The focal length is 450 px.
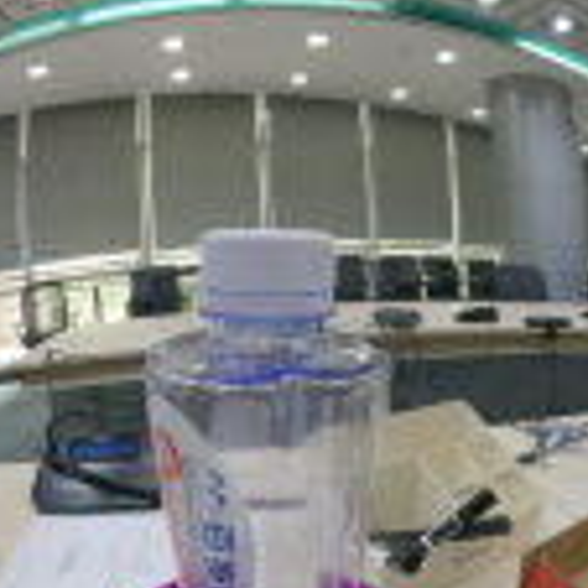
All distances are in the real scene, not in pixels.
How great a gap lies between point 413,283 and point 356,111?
2.387m

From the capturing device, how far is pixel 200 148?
16.716 ft

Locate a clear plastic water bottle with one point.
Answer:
(262,528)

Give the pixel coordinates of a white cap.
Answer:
(267, 273)

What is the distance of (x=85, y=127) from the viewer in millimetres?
4598

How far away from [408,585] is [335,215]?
5.547 metres

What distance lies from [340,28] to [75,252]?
11.777 feet

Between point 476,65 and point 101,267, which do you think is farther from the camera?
point 101,267

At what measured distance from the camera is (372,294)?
551.3 centimetres

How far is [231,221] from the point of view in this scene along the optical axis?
5.297 meters

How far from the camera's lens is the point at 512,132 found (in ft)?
13.524

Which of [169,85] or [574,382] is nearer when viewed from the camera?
[574,382]

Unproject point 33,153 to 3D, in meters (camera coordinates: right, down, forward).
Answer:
(-2.868, -1.791, 4.415)

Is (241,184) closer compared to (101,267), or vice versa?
(101,267)

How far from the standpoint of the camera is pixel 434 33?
3.337m

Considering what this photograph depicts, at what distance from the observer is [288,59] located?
13.720ft

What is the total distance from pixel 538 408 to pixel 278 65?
12.894 ft

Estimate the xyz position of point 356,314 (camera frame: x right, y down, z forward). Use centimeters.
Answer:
(29.8, 9.2, 216.7)

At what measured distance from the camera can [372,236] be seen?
19.330 ft
